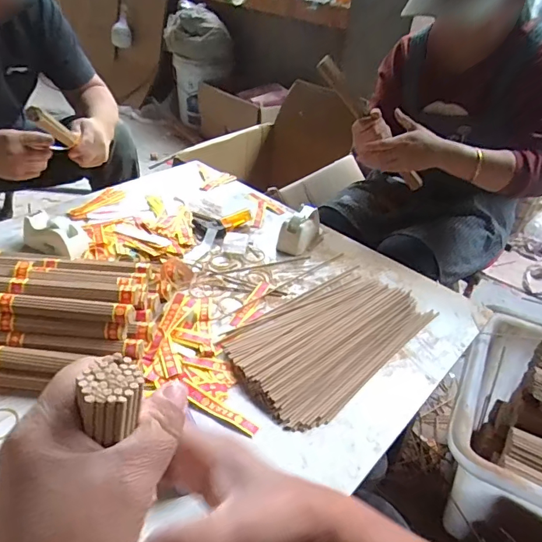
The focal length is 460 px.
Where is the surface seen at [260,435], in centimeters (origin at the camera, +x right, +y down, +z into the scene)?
(-1.2, 20.1, 55.9)

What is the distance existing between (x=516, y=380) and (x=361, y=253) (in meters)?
0.436

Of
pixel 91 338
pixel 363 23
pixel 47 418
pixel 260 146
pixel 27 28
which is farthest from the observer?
pixel 363 23

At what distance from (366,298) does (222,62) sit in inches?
72.91

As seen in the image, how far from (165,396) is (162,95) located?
8.289ft

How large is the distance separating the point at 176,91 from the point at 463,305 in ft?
6.846

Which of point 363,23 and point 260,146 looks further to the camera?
point 363,23

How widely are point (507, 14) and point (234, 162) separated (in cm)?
76.7

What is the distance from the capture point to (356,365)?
0.646 m

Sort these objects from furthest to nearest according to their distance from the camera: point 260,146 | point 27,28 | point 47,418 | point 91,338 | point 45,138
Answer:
1. point 260,146
2. point 27,28
3. point 45,138
4. point 91,338
5. point 47,418

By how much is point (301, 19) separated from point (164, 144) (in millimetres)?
850

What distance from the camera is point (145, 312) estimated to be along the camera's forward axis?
2.126 feet

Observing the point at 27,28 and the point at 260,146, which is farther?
the point at 260,146

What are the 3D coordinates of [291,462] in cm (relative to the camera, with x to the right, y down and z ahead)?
(2.4, 22.4, 53.5)

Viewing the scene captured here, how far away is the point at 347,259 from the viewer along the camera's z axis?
34.65 inches

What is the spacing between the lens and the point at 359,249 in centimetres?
91.1

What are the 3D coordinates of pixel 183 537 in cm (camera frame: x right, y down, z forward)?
(-4.2, 12.8, 22.0)

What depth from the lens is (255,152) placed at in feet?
4.887

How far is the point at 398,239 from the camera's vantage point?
0.974 metres

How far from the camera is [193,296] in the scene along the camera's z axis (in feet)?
2.444

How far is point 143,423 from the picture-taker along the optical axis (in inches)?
7.68

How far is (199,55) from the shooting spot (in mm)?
2172
